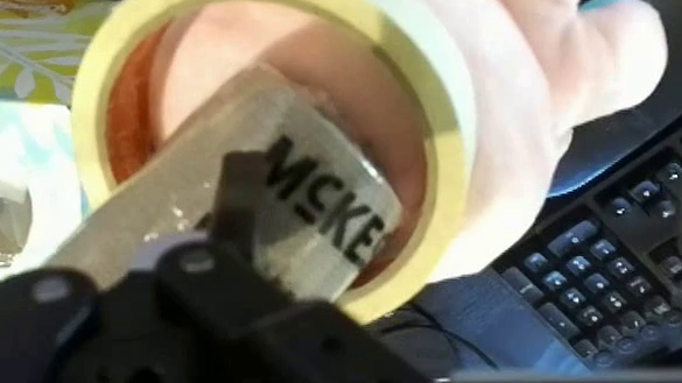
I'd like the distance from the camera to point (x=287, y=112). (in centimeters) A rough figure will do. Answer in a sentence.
In this image, the depth of point (x=287, y=112) is roughly 17 cm.

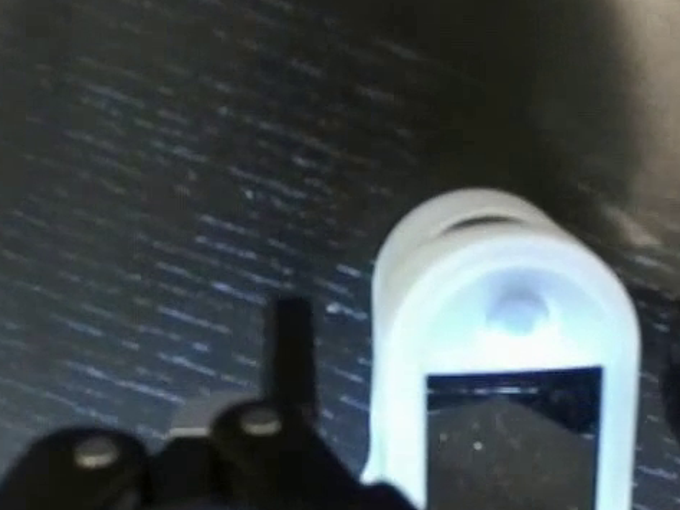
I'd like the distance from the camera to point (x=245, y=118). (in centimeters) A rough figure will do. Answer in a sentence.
In this image, the depth of point (x=245, y=118) is roughly 17 cm.

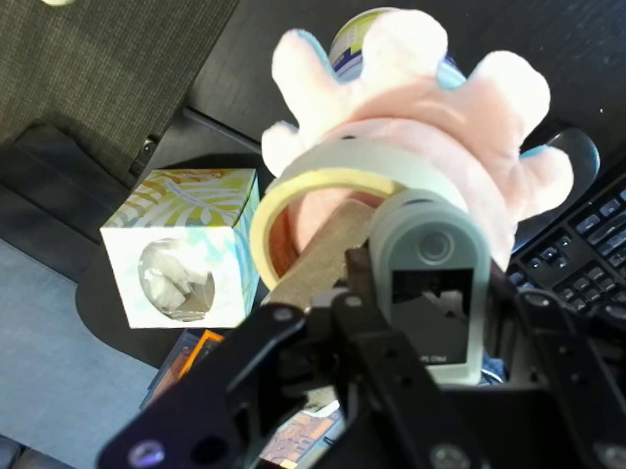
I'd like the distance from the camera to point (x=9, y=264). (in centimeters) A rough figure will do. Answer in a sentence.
In this image, the depth of point (x=9, y=264) is roughly 99 cm.

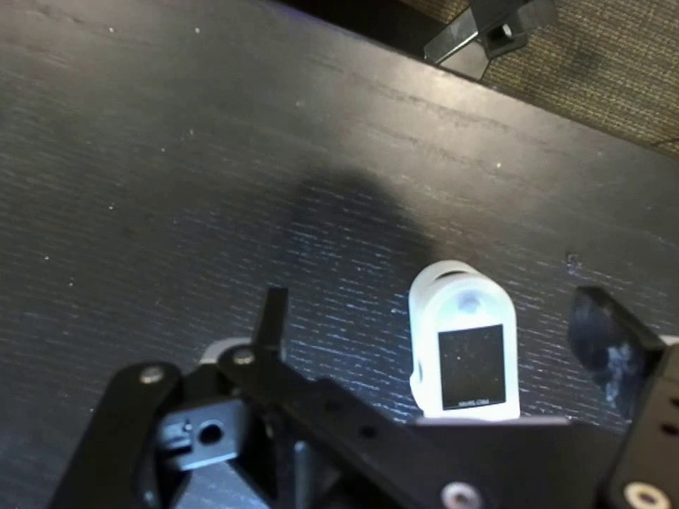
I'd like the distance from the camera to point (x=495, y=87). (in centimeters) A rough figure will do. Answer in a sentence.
In this image, the depth of point (x=495, y=87) is roughly 21 cm.

